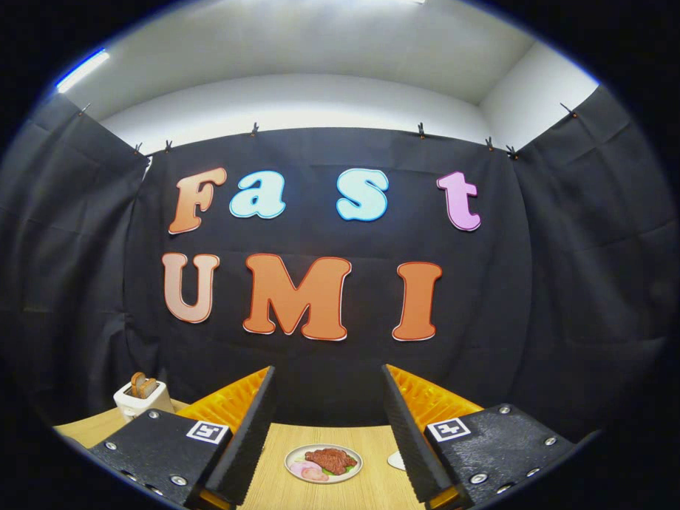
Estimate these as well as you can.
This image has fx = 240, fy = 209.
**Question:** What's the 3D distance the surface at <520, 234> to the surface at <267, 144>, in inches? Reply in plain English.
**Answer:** Straight line: 46.2 inches.

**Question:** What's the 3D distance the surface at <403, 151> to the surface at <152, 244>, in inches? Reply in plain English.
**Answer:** Straight line: 46.8 inches.

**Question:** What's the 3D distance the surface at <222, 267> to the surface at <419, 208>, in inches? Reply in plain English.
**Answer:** Straight line: 30.5 inches.

